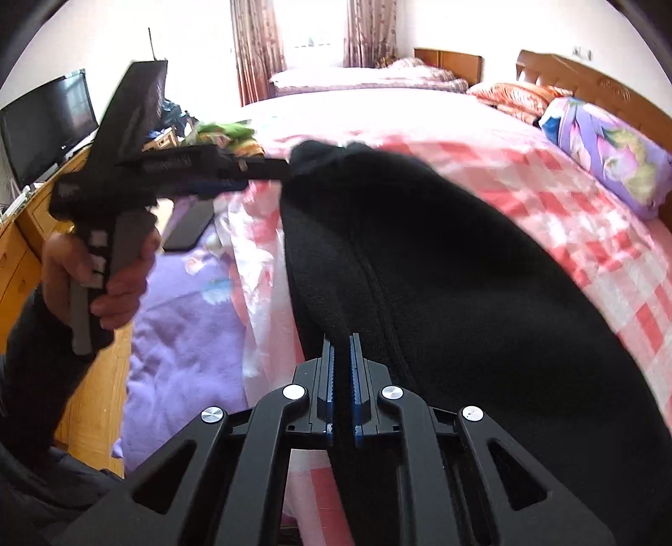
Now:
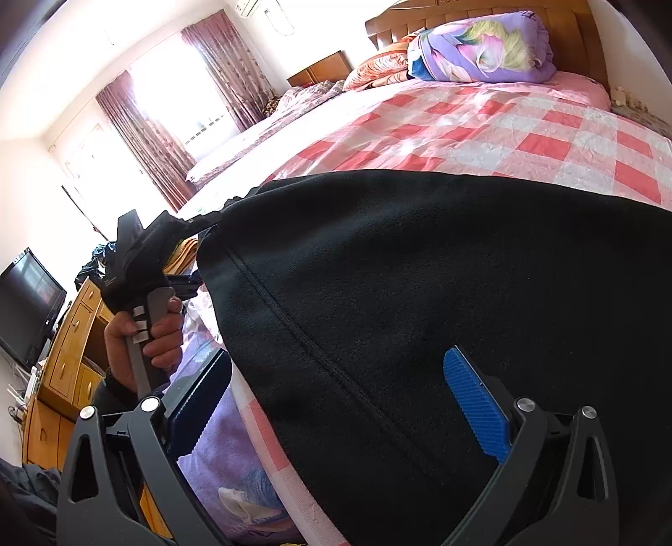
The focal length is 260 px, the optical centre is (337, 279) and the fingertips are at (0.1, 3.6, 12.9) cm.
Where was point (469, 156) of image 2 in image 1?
[608, 296]
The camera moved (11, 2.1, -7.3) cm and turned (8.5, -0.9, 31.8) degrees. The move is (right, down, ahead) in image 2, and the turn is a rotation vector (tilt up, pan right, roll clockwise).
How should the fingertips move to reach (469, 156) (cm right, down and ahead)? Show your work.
Same point in image 1: (608, 296)
Lens distortion: too large to triangulate
Estimated depth ~ 23.0 cm
Right of the camera ~ 14.2 cm
Down from the camera ~ -13.1 cm
From the fingertips = (right, down, depth) - fingertips = (14.2, -13.1, 23.0) - (0.1, 3.6, 12.9) = (14.1, -16.7, 10.1) cm
If I closed now, would that point be between the fingertips? no
